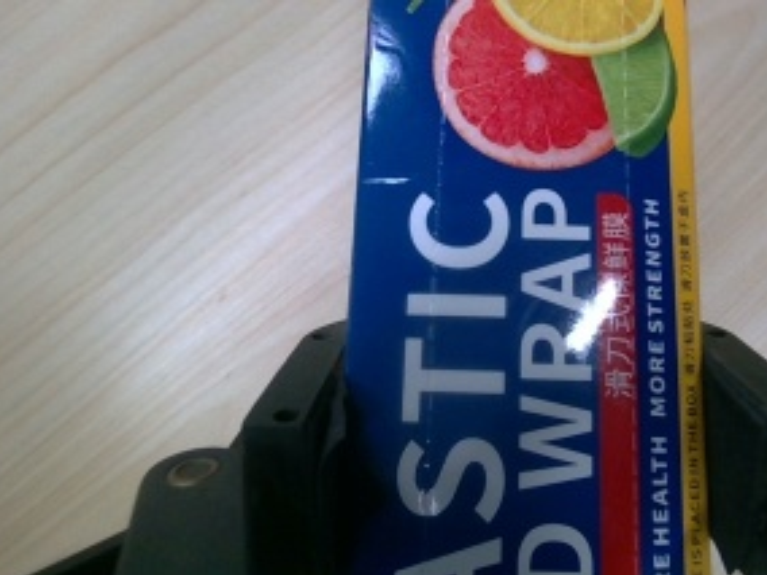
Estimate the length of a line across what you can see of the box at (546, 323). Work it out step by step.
Actual span: about 5.2 cm
Endpoints: (349, 323), (698, 323)
Span in the image = 698 - 349 = 349 px
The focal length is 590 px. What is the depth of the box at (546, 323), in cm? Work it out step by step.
Distance = focal length * actual span / span in the image = 590 * 5.2 / 349 = 8.8 cm
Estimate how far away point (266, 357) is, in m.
0.21
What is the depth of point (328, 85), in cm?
20.6
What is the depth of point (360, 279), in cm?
8.8
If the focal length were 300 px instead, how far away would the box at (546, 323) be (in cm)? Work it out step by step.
Distance = focal length * actual span / span in the image = 300 * 5.2 / 349 = 4.5 cm
